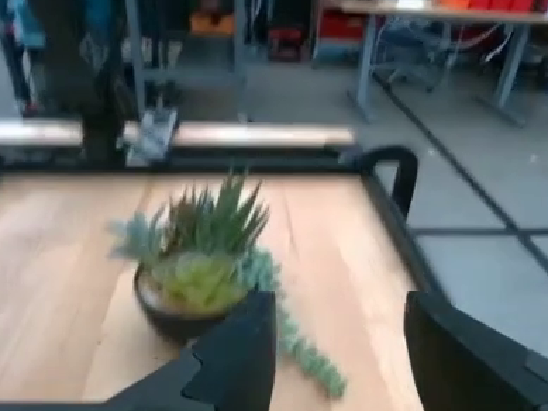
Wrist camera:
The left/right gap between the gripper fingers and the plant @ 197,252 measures 0.090 metres to the left.
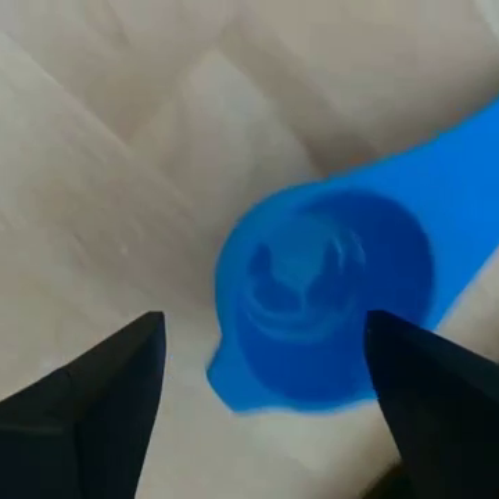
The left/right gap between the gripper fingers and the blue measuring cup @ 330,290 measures 0.023 metres to the right.
